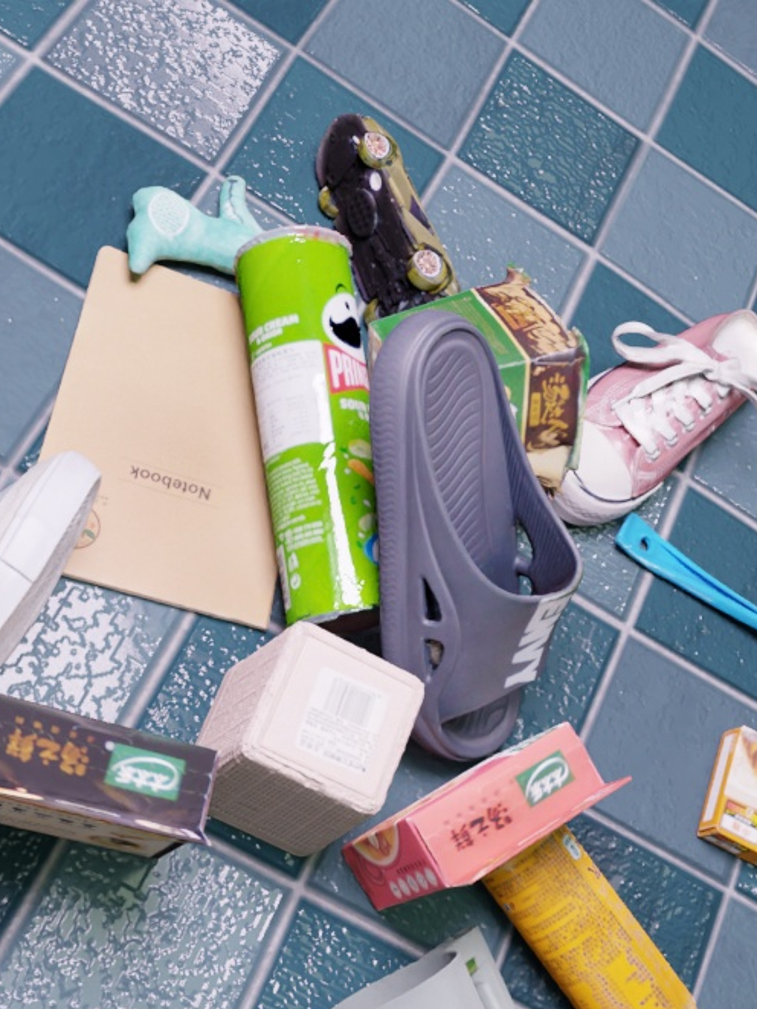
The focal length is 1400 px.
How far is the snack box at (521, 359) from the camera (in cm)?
83.9
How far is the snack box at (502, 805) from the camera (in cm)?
75.9
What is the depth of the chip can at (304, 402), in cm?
81.4
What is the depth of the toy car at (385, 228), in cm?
89.2
